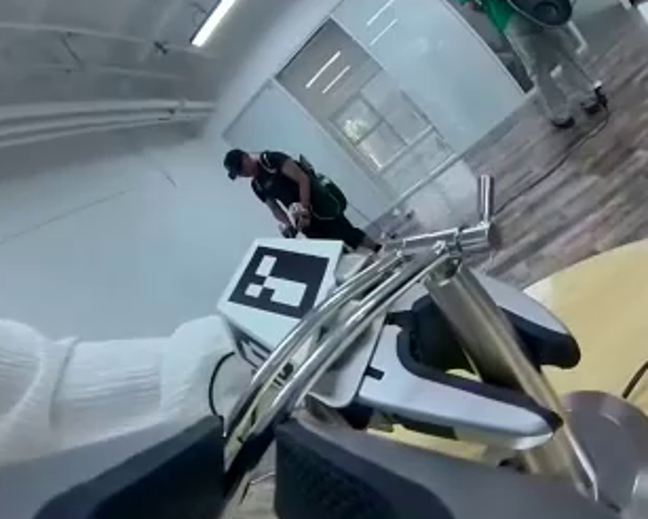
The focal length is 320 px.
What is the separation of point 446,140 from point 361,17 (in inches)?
70.68

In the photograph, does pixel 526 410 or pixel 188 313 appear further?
pixel 188 313

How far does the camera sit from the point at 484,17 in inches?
125.73

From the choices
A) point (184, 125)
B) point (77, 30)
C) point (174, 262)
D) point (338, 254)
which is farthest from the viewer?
point (184, 125)

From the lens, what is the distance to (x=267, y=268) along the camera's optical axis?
0.202 metres

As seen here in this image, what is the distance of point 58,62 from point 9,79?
1.628ft

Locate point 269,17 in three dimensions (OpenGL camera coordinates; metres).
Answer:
(-0.559, 3.091, -3.484)

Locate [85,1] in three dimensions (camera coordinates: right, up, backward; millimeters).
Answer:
(-2070, 2496, -1953)

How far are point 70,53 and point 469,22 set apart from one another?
4.321 meters

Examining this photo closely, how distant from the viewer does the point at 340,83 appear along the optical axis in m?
3.799

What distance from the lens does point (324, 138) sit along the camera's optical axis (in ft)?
13.567

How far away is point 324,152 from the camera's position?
13.841 feet

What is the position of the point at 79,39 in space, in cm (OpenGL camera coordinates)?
(-231.3, 228.2, -220.7)

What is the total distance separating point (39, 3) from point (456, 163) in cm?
454.0

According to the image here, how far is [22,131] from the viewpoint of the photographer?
4.975 feet

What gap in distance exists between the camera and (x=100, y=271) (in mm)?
1997

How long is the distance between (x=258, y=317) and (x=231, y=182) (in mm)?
4336

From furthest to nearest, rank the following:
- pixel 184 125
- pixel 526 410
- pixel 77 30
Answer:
pixel 184 125 > pixel 77 30 > pixel 526 410

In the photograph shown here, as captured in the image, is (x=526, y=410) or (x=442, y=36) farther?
(x=442, y=36)

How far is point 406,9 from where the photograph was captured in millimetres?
3295

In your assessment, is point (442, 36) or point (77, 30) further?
point (442, 36)

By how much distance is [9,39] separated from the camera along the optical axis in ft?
5.069

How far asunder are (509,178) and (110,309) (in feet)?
10.357
